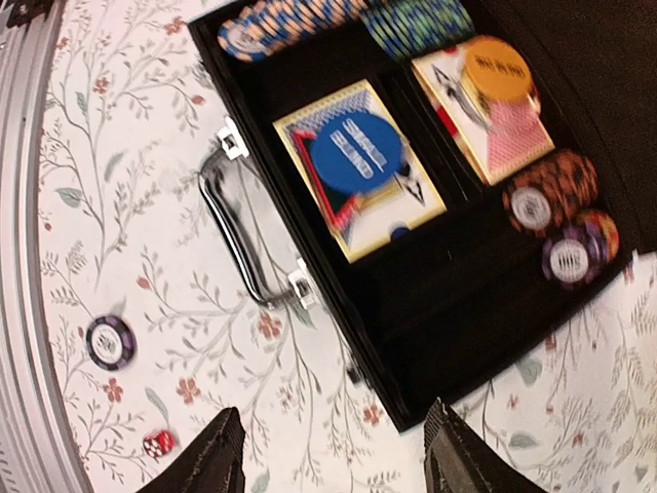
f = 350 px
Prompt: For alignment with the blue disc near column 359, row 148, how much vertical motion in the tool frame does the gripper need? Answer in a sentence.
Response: Move 6 centimeters up.

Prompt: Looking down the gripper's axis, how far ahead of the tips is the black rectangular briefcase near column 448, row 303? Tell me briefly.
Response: Roughly 10 centimeters.

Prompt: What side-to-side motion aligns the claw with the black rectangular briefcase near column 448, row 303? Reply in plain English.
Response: For the black rectangular briefcase near column 448, row 303: 7 centimeters right.

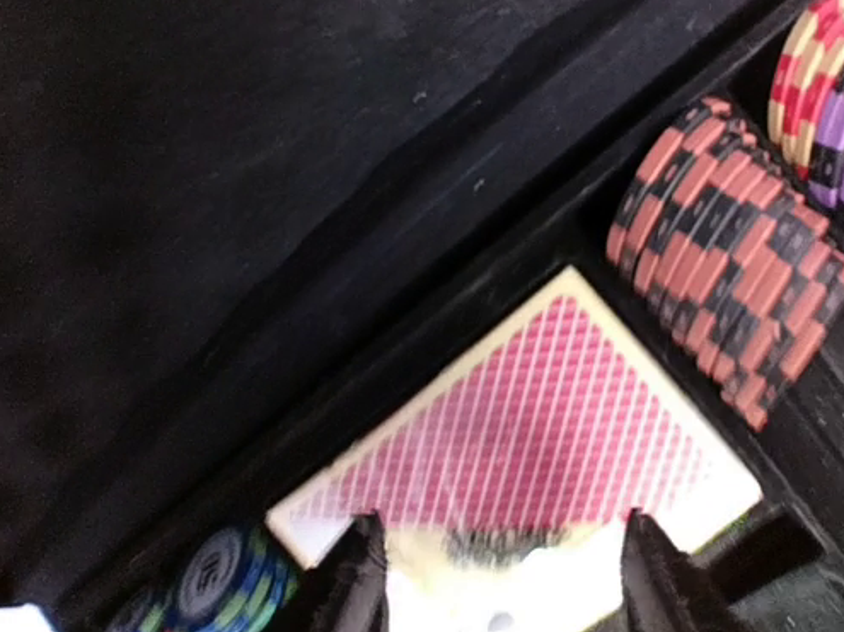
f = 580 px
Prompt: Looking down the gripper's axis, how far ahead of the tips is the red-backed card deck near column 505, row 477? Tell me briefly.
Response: Roughly 2 centimeters.

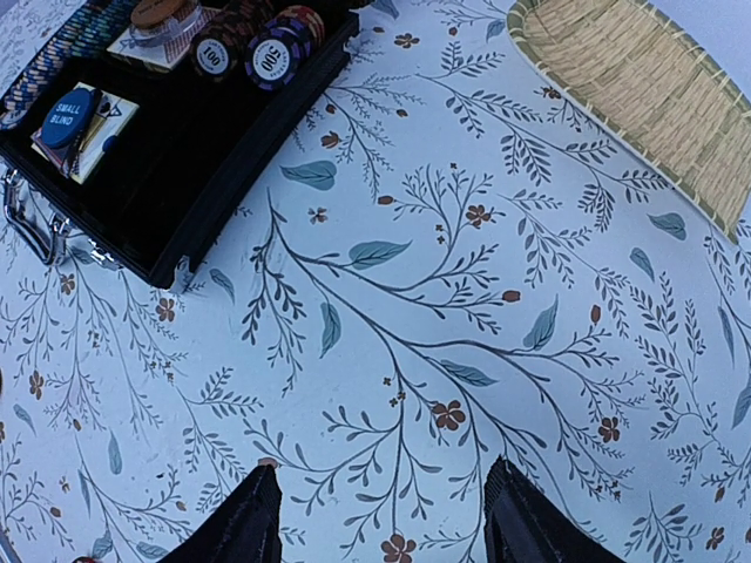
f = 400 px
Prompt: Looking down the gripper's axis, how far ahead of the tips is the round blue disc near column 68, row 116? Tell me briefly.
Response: Roughly 17 centimeters.

